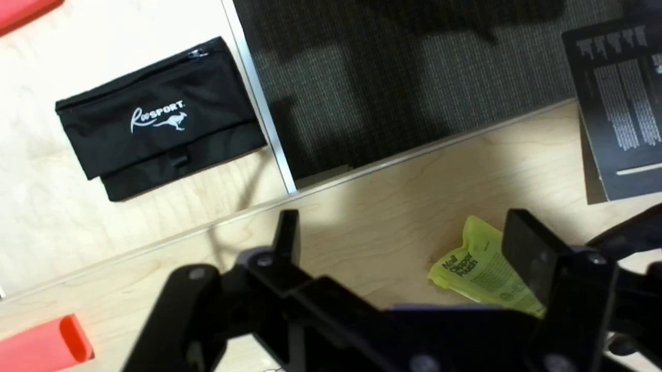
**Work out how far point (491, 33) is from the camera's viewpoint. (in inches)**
about 39.0in

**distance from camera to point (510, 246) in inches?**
about 6.2in

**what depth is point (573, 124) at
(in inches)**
about 10.9in

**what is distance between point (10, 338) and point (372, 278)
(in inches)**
about 12.3in

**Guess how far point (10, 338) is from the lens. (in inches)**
about 12.7in

